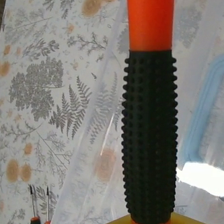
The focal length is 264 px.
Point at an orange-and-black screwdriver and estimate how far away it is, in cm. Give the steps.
Location: (149, 96)
Endpoints: (123, 122), (176, 122)
Size in pixels = 176 − 123 = 53 px
Physical size ≈ 1.3 cm
Distance from the camera = focal length × physical size / size in pixels = 264 × 1.3 / 53 = 6.5 cm
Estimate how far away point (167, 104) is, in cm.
6.3
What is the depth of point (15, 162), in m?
0.447
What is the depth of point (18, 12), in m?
0.511
